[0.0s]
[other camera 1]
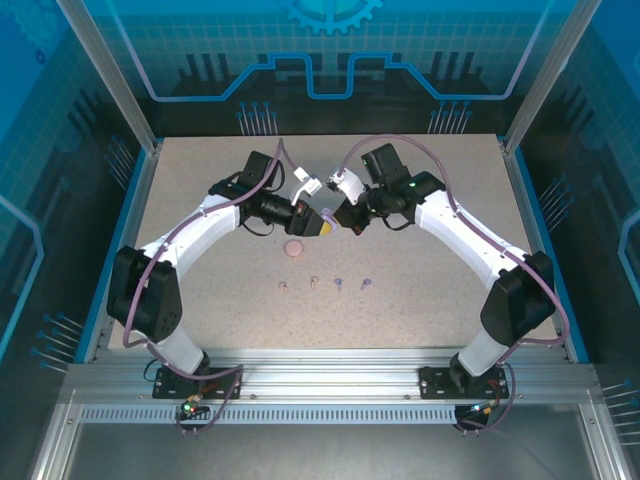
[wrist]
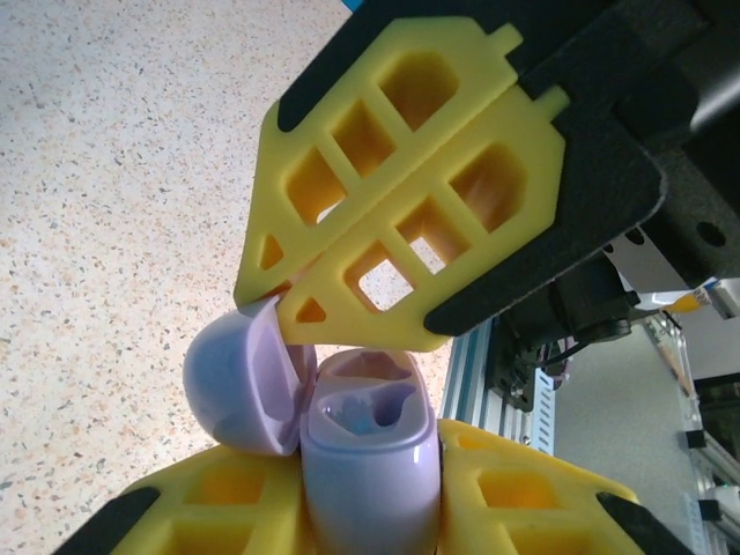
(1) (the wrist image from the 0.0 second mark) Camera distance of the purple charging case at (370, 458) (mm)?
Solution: 57 mm.
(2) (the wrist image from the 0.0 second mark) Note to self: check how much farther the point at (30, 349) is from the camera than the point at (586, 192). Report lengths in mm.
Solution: 170 mm.
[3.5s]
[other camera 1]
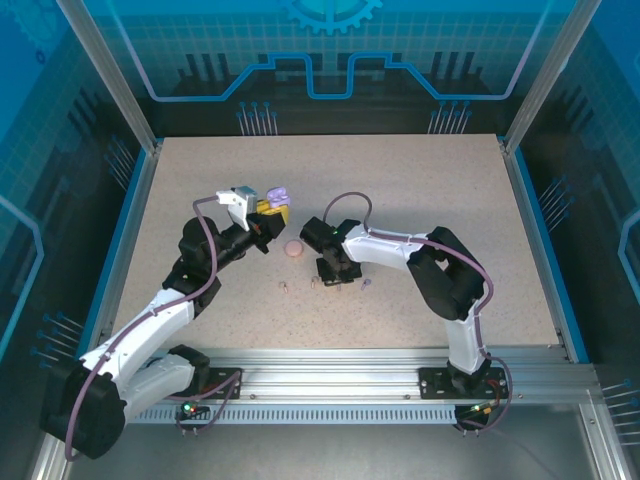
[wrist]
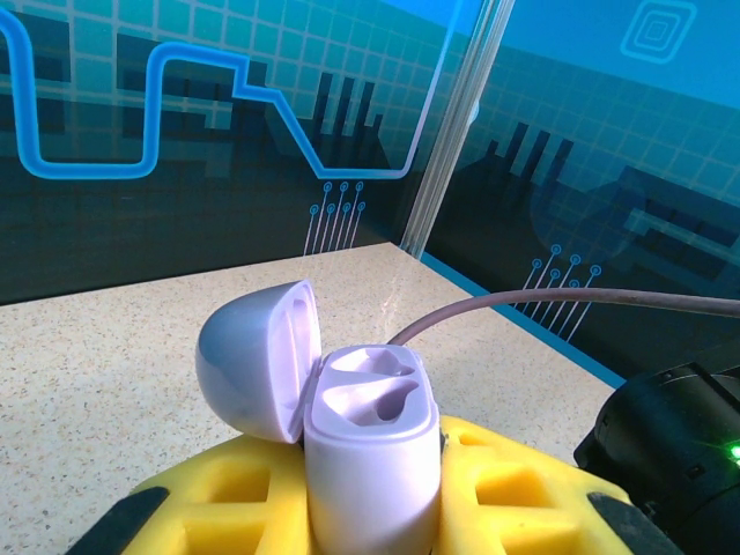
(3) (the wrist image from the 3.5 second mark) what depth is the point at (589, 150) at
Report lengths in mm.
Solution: 714 mm.
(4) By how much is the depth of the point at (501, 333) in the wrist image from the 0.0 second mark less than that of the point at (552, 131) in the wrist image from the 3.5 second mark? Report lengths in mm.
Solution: 255 mm.
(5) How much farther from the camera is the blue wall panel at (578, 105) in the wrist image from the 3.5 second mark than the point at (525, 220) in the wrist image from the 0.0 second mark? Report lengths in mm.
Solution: 649 mm.
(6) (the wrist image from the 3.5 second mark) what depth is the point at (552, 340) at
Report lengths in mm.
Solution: 790 mm.
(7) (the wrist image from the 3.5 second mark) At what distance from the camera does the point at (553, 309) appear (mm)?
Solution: 796 mm.
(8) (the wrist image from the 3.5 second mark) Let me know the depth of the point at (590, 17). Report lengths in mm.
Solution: 681 mm.
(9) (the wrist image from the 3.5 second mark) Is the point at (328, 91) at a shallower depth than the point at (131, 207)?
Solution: No.
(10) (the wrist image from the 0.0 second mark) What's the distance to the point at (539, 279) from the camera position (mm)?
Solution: 65 mm.
